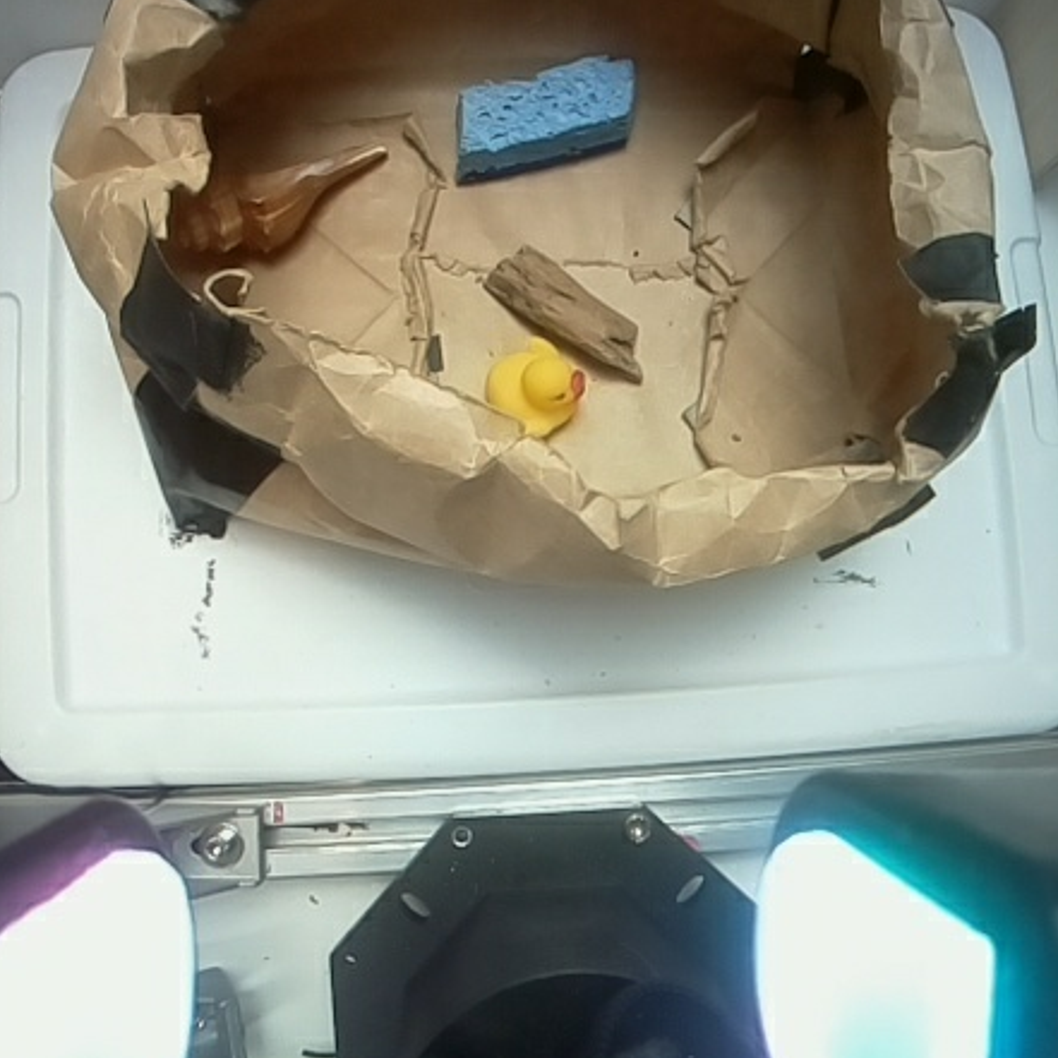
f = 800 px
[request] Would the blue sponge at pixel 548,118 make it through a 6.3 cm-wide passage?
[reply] yes
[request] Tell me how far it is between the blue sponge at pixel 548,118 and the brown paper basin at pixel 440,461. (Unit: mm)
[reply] Around 176 mm, point to point.
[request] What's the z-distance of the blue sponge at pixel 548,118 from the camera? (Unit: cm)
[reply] About 28.4 cm.
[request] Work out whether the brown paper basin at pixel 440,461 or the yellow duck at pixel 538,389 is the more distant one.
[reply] The yellow duck sits farther back.
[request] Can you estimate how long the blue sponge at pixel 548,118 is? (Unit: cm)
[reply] Probably 6.6 cm.
